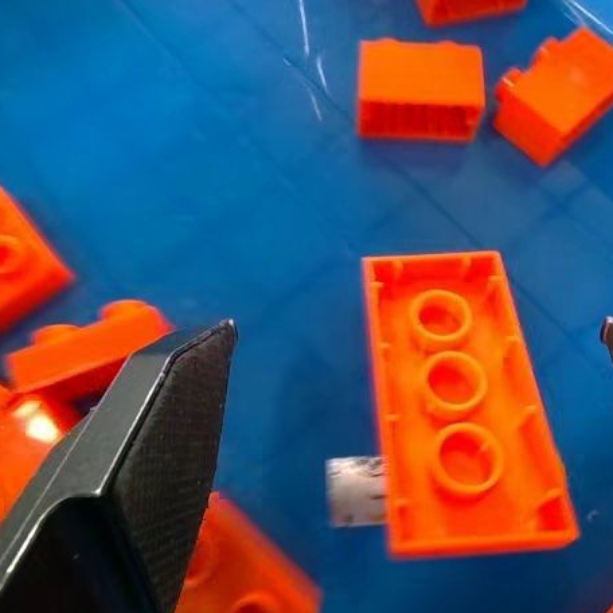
The orange brick at (475, 468) width, in inches? 1.2
Compute the depth of the orange brick at (475, 468) in camera coordinates. In inches, please. 3.9
So how long's the orange brick at (475, 468), in inches? 2.4
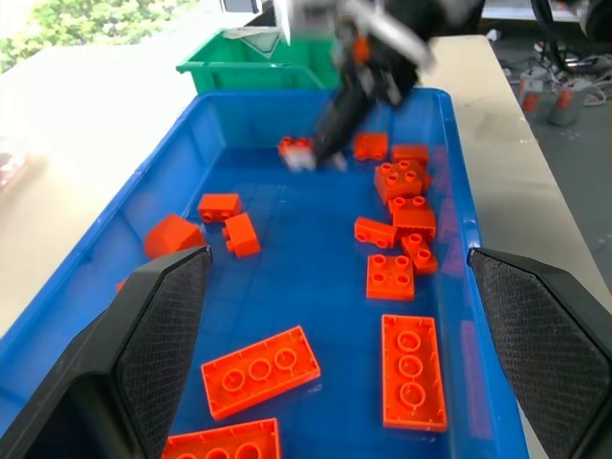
Compute the depth of the orange brick at (413, 392) in camera coordinates. In inches, please. 7.5
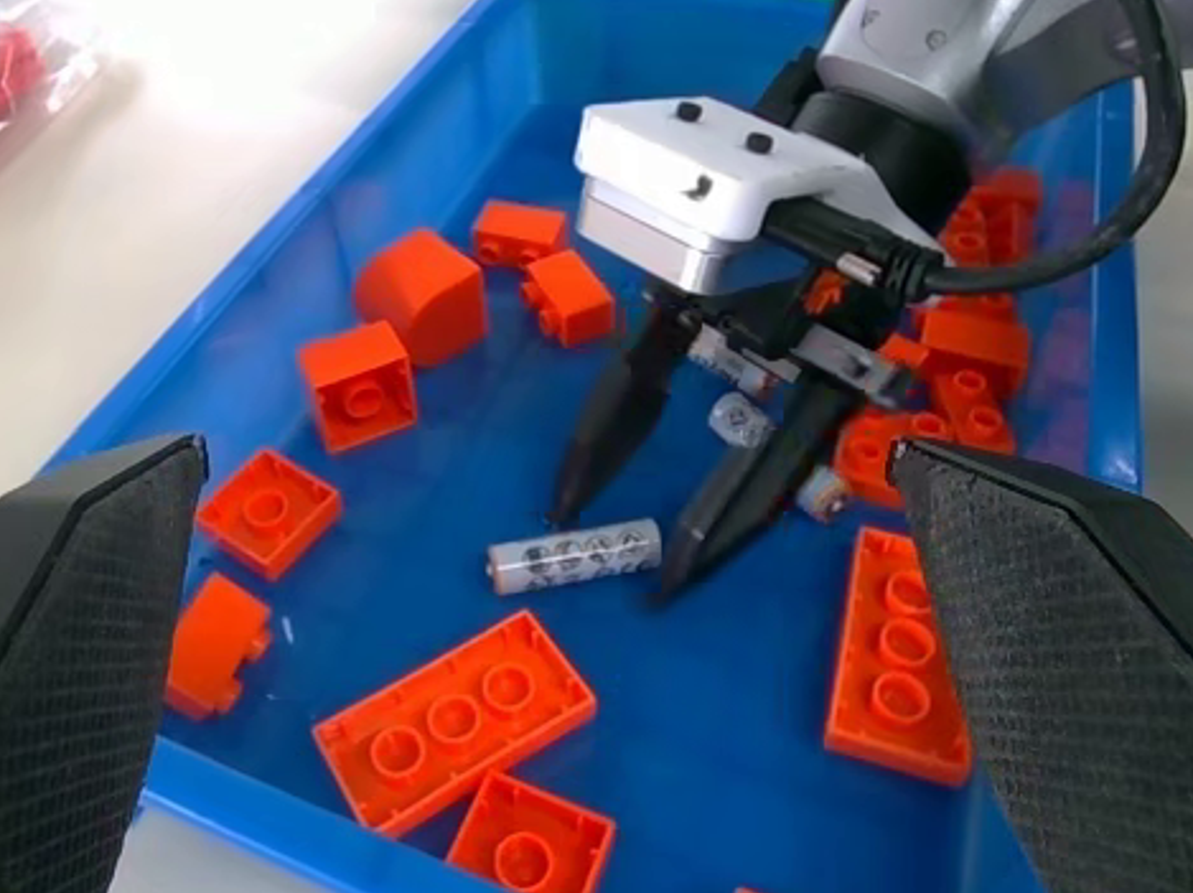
Compute the depth of the orange brick at (359, 370) in camera coordinates. In inches, please. 11.1
